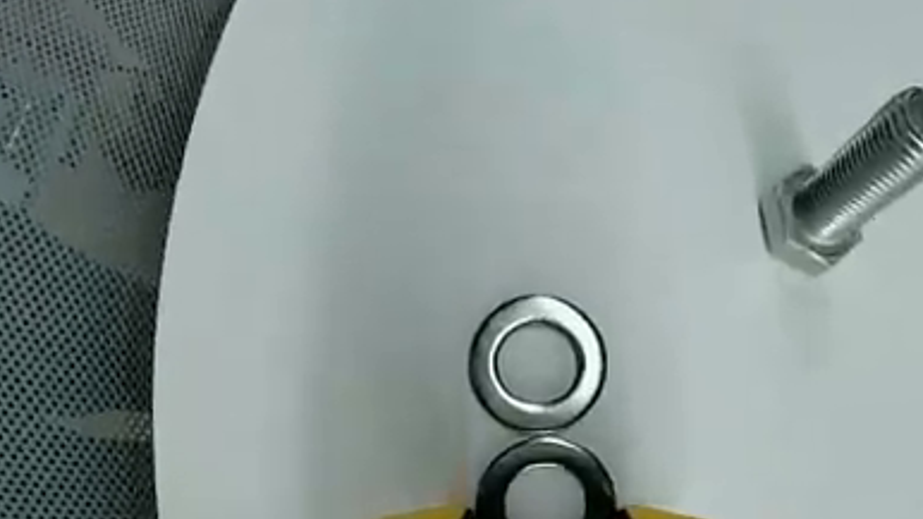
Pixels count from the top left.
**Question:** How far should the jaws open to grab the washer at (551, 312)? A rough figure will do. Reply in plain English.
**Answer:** I'd say 4 centimetres.

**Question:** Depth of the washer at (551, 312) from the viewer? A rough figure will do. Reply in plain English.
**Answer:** The camera is 14 centimetres from the washer at (551, 312).

